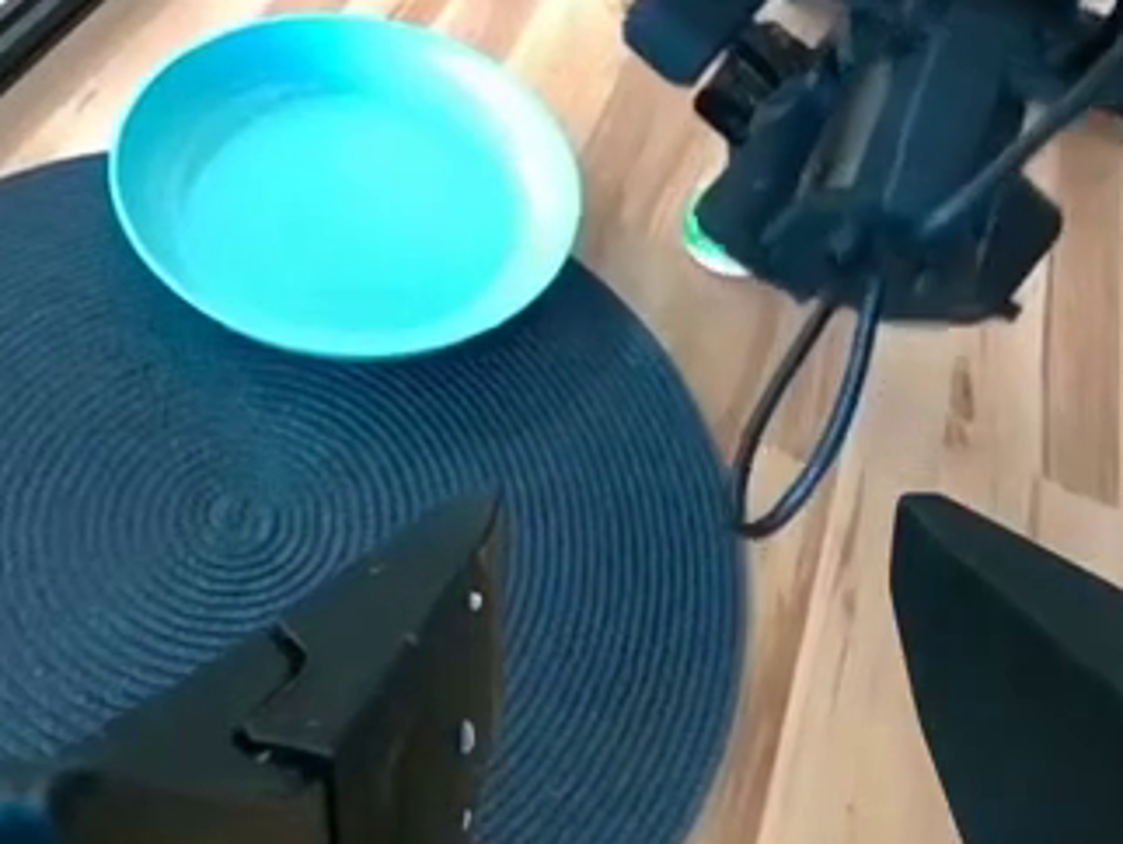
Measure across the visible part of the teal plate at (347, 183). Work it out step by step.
Physical span ≈ 20.2 cm
Edges: (113, 186), (580, 186)
Apparent span = 580 - 113 = 467 px
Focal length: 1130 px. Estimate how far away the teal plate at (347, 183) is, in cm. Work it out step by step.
Distance = focal length * physical span / apparent span = 1130 * 20.2 / 467 = 48.9 cm
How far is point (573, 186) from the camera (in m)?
0.526
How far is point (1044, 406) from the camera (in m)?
0.564
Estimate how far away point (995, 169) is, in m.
0.309
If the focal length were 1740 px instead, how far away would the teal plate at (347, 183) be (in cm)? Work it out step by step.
Distance = focal length * physical span / apparent span = 1740 * 20.2 / 467 = 75.3 cm
